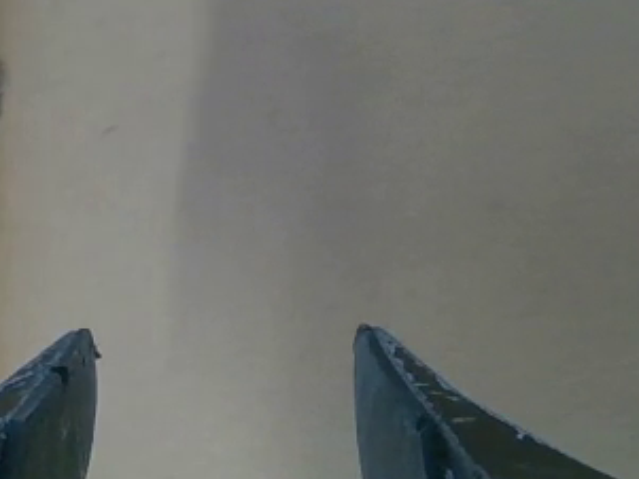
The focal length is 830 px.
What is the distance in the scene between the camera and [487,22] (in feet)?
0.78

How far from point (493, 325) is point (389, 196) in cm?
5.3

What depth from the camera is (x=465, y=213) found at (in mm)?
255

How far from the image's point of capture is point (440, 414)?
105mm

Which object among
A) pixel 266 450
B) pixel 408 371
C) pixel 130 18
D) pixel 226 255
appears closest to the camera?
pixel 408 371

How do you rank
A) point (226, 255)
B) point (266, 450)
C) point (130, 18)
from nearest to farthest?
point (130, 18)
point (226, 255)
point (266, 450)

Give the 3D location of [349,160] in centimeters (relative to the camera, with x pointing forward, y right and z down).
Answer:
(24.9, 0.8, -2.4)

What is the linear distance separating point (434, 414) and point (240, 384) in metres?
0.17

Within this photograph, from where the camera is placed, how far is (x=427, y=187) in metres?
0.25

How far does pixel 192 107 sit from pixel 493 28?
0.289ft

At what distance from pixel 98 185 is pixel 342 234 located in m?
0.08

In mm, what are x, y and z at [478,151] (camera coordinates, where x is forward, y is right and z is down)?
(249, 46, -26)

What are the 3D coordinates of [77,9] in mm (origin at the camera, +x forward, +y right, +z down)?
(233, -69, -66)

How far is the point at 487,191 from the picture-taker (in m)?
0.25

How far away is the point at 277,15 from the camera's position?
0.24m

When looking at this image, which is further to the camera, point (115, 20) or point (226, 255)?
point (226, 255)

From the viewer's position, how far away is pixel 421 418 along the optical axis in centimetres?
10.4

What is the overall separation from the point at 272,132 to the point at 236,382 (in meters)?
0.08

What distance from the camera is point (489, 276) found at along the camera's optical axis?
0.857 ft

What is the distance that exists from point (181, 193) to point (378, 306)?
71mm

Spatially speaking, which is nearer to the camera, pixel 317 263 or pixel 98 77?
pixel 98 77

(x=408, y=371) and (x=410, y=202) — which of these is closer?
(x=408, y=371)

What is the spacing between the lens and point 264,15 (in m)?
0.24
